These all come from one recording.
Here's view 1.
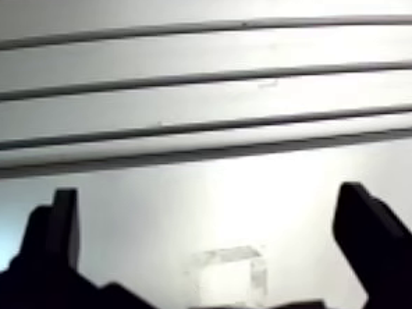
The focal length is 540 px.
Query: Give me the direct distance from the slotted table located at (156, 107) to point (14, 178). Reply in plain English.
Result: Looks like 15.7 cm.
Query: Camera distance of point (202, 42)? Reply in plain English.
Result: Roughly 50.5 cm.
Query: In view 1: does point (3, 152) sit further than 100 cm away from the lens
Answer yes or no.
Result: No.
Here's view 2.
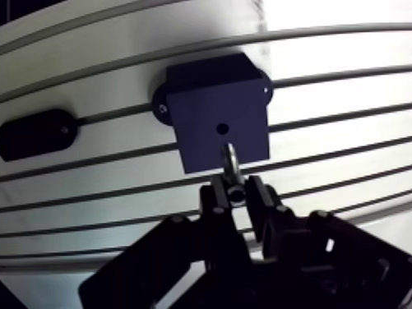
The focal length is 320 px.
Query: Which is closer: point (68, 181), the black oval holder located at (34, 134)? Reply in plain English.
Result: It looks like the black oval holder located at (34, 134) is nearer.
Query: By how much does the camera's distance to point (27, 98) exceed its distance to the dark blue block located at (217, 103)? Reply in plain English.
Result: Depth difference is 5.1 cm.
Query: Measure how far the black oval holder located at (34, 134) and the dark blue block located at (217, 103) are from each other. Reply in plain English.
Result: approx 19.6 cm
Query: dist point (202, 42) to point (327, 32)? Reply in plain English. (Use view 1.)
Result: Roughly 13.2 cm in a straight line.
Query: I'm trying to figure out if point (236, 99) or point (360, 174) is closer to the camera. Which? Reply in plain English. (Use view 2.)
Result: Point (236, 99), it seems.
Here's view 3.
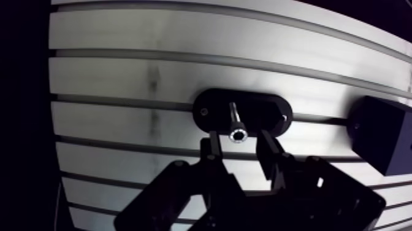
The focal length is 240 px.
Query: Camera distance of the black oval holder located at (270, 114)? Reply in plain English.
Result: I'd estimate 22.8 cm.
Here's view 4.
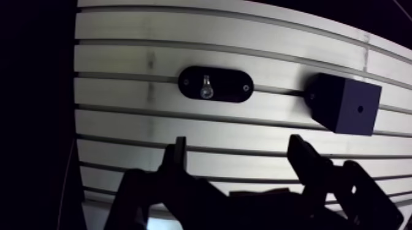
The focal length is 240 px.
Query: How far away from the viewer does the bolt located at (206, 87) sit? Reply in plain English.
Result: Around 27.4 cm.
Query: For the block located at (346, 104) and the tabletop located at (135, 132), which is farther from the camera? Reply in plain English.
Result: The tabletop, by depth.
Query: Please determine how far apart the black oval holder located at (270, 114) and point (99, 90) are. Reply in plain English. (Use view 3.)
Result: ~17.8 cm
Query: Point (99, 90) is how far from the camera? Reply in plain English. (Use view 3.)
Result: Maybe 23.0 cm.
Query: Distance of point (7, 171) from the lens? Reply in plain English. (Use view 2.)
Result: 33.3 cm from the camera.
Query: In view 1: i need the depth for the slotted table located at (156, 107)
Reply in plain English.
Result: Maybe 51.9 cm.
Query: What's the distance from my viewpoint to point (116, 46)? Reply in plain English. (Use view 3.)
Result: 21.7 cm, roughly.
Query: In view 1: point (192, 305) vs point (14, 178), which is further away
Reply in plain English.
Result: I think point (192, 305).
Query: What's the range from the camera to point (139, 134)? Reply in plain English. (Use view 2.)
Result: That's 32.3 cm.
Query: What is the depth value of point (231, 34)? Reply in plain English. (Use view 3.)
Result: Roughly 21.6 cm from the viewpoint.
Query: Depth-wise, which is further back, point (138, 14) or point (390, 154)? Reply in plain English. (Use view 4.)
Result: Point (390, 154) is the more distant one.
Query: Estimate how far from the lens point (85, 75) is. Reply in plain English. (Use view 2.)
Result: About 28.7 cm from the camera.
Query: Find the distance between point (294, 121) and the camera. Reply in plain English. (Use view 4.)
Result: About 34.2 cm.
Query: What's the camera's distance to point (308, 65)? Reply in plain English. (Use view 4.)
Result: Around 32.0 cm.
